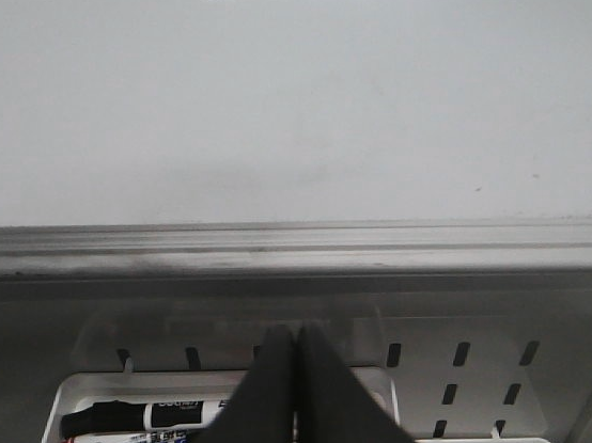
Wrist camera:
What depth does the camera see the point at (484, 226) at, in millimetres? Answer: 196 millimetres
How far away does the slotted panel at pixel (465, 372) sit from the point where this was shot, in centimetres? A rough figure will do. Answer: 32 centimetres
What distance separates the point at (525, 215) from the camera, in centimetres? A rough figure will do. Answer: 20 centimetres
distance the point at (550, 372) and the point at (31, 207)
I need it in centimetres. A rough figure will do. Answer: 30 centimetres
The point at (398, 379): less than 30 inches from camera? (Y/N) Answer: Y
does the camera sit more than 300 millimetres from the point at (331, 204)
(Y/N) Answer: N
